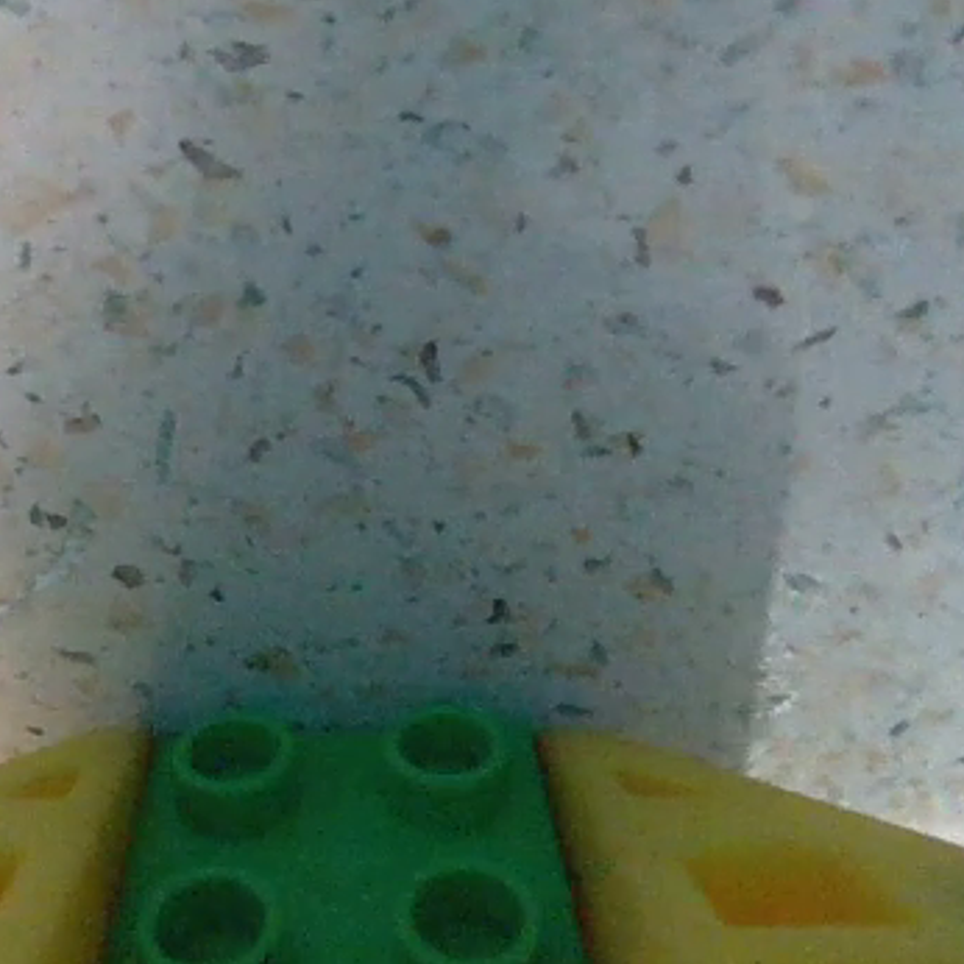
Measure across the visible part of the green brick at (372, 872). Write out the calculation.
Real span ≈ 3.1 cm
Edge pixels: (129, 872), (564, 872)
Span in the image = 564 − 129 = 435 px
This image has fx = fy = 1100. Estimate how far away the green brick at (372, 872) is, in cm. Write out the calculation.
Distance = focal length × real span ÷ span in the image = 1100 × 3.1 ÷ 435 = 7.8 cm
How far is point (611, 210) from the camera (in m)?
0.075
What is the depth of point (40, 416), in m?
0.081
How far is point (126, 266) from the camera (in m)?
0.077
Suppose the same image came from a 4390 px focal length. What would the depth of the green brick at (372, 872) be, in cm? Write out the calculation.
Distance = focal length × real span ÷ span in the image = 4390 × 3.1 ÷ 435 = 31.3 cm
